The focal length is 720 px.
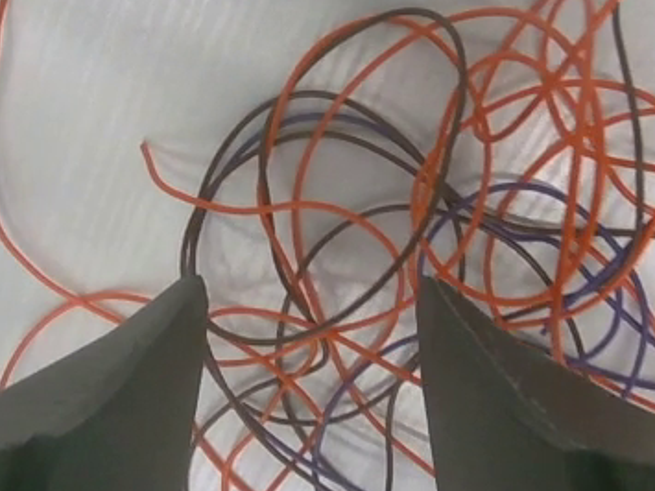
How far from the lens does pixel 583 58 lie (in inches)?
7.37

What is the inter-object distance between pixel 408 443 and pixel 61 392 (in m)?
0.148

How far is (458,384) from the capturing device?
0.368 ft

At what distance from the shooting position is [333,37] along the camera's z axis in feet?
0.631

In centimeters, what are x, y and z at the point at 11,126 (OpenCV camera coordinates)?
(-9.4, -3.5, 21.1)

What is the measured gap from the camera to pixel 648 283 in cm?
20.0

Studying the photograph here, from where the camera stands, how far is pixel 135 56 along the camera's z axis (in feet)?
0.660

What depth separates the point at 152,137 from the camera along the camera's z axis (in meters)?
0.206

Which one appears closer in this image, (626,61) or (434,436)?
(434,436)

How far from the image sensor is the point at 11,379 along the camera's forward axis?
0.759ft

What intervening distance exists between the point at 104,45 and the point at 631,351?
0.172m

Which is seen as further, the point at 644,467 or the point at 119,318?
the point at 119,318

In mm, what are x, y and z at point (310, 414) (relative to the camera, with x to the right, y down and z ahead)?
(-5, 51, 221)

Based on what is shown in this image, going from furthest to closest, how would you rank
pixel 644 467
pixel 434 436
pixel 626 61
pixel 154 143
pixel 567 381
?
pixel 154 143, pixel 626 61, pixel 434 436, pixel 567 381, pixel 644 467

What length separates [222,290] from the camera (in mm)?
215

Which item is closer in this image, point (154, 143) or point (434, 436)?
point (434, 436)

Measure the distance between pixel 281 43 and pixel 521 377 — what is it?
5.10 inches

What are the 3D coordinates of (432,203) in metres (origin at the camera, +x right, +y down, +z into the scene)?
(0.028, -0.011, 0.194)

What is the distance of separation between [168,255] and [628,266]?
127 millimetres

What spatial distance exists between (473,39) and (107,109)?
0.105 m

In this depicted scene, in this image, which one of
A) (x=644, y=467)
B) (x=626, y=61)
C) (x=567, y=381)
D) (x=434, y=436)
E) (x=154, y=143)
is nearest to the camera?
(x=644, y=467)

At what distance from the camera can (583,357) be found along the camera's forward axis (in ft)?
0.676
